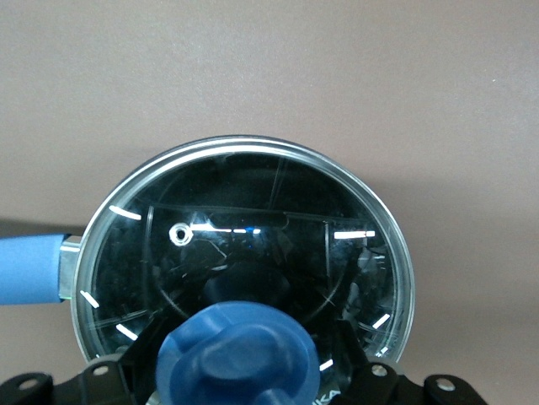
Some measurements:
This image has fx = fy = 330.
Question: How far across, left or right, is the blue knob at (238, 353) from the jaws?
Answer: 0.002 m left

